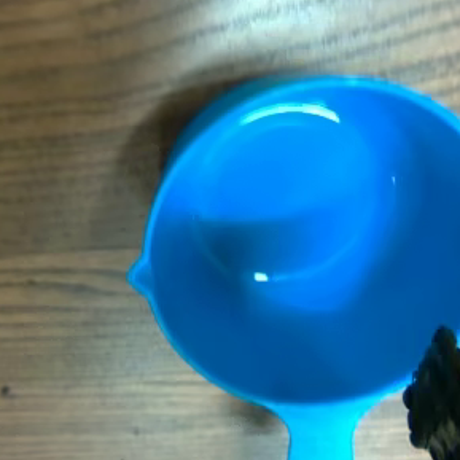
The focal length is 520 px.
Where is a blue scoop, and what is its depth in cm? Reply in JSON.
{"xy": [333, 244], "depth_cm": 17.1}
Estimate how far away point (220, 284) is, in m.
0.17
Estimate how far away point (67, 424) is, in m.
0.20
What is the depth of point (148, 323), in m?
0.18
